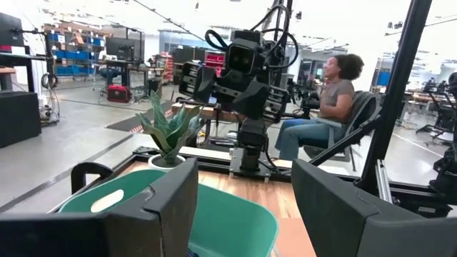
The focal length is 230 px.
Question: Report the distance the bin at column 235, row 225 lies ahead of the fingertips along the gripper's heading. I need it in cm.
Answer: 20.4 centimeters

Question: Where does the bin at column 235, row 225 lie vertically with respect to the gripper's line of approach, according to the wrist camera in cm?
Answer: Down by 21.8 centimeters

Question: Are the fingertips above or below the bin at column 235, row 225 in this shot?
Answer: Above

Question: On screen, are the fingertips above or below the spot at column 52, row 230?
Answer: Above

